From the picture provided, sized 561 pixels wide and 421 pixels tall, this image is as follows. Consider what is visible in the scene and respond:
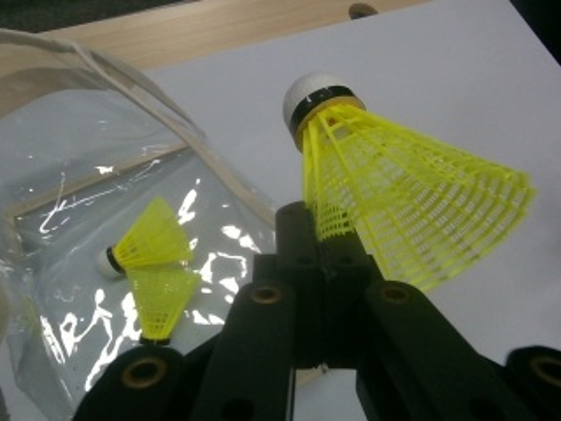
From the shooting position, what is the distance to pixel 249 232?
1.282 ft

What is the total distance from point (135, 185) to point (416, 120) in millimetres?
351

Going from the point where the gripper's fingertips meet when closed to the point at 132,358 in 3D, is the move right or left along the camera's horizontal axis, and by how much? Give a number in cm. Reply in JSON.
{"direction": "left", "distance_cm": 3.1}

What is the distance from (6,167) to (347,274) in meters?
0.393

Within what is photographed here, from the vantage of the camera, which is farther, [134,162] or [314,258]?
[134,162]

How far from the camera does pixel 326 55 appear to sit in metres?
0.492

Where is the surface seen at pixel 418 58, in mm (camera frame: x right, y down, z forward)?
(189, -209, 527)

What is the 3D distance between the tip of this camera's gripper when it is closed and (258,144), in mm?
326

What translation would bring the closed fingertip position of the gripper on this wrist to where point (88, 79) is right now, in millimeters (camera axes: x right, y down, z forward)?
(-140, -98, 145)

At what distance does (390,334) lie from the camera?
63 millimetres

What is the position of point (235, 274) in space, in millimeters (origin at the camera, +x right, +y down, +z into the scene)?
(-44, 62, 370)

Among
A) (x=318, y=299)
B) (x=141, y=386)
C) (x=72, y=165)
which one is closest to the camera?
(x=141, y=386)

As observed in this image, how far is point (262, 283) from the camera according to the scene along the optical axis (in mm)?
77

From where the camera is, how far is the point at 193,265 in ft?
1.197

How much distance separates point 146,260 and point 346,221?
0.269m

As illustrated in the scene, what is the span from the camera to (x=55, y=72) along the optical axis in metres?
0.265

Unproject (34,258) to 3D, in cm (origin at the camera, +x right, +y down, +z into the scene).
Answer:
(-22.1, 4.3, 33.4)

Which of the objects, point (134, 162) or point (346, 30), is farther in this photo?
point (346, 30)

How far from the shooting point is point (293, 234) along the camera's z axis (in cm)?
9.5

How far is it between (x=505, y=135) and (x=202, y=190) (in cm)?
41.1

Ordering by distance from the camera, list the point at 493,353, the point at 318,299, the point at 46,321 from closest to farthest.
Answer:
1. the point at 318,299
2. the point at 46,321
3. the point at 493,353

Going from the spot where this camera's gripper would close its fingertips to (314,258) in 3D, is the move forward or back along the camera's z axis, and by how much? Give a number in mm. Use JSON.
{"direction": "back", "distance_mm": 29}

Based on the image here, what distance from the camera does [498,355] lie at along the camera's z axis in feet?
1.343

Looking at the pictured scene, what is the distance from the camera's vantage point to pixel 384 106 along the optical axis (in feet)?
1.596

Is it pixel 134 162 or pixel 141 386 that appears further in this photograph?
pixel 134 162

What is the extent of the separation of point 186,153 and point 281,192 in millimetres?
109

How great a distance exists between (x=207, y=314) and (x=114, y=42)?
339 millimetres
